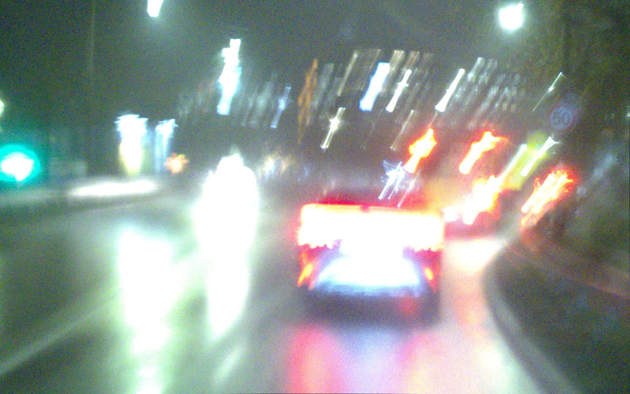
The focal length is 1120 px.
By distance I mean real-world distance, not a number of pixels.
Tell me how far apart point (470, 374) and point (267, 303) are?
3.54 metres

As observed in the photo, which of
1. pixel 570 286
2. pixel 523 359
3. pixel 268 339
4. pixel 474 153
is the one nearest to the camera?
pixel 523 359

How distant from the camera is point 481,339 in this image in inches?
460

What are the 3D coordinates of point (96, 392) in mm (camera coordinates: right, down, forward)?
(-1552, 1417, 8061)

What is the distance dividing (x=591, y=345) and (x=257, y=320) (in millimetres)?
3736

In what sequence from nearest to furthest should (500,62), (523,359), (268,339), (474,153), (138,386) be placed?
1. (138,386)
2. (523,359)
3. (268,339)
4. (500,62)
5. (474,153)

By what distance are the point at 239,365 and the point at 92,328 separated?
8.97 ft

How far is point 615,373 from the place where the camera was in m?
8.62

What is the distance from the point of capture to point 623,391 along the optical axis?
7802mm

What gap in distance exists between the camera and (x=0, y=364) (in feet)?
29.3

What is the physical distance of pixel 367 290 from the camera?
12.4 metres

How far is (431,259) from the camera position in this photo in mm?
12456

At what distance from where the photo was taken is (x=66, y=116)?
38.9 metres

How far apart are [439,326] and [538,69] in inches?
394

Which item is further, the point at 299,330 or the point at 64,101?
the point at 64,101

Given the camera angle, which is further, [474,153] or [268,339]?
[474,153]

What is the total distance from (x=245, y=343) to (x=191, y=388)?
7.70ft

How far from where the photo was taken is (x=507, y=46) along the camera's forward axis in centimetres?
2614

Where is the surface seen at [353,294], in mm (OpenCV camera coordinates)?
(448, 1112, 12491)

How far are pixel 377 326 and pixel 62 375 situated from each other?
4.55 m

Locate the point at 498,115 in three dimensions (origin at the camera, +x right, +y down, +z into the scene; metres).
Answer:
(3.52, -1.47, 21.33)

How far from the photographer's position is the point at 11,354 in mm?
9672

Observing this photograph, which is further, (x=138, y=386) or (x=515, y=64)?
(x=515, y=64)
